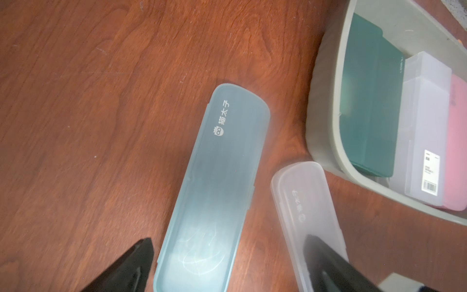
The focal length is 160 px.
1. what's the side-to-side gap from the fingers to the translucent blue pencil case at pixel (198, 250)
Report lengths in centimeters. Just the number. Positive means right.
-3.2
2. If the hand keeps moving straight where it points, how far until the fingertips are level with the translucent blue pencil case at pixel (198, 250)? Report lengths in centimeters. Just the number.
4.3
